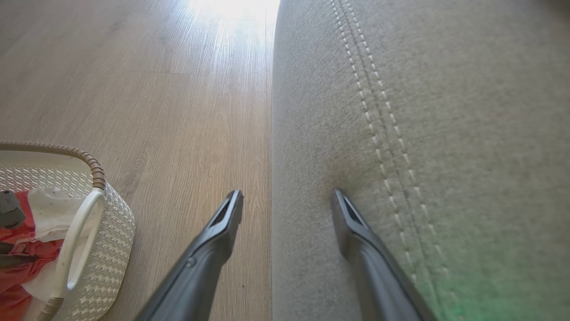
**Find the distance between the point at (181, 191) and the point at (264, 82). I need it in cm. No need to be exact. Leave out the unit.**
36

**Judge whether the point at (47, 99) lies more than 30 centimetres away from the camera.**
Yes

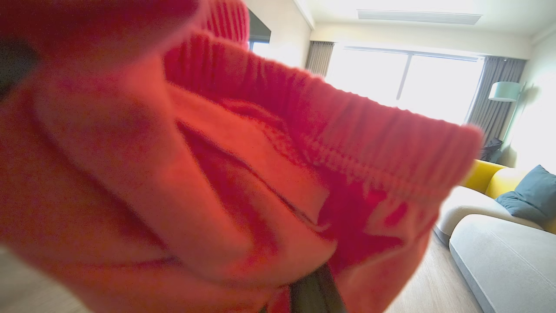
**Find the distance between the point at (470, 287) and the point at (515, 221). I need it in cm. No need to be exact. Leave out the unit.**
55

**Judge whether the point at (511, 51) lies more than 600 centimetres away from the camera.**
No

